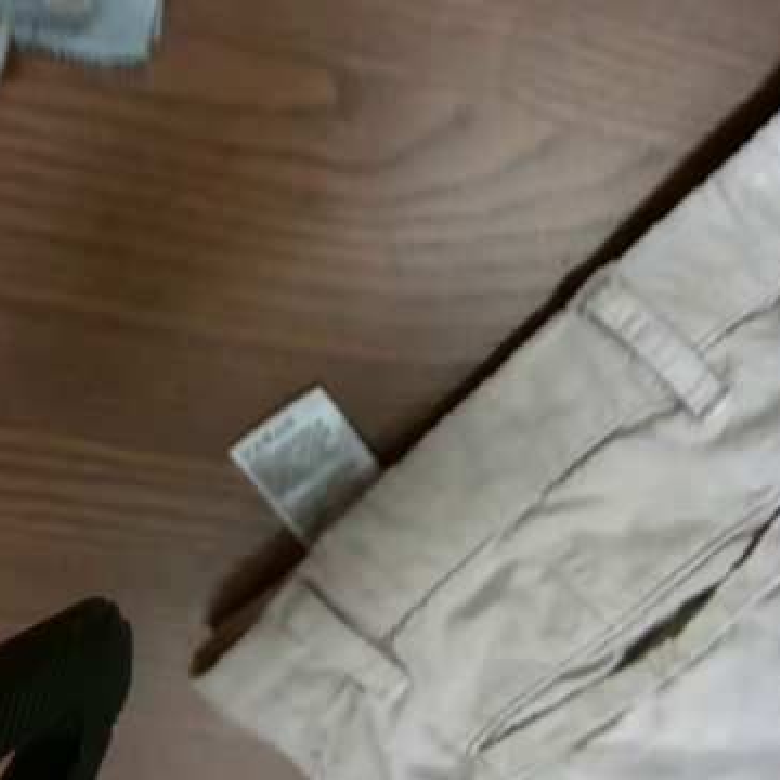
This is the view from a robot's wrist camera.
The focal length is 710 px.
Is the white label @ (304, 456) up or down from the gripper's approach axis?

down

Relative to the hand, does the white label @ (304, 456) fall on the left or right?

left

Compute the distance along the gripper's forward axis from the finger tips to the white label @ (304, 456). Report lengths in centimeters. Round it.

13

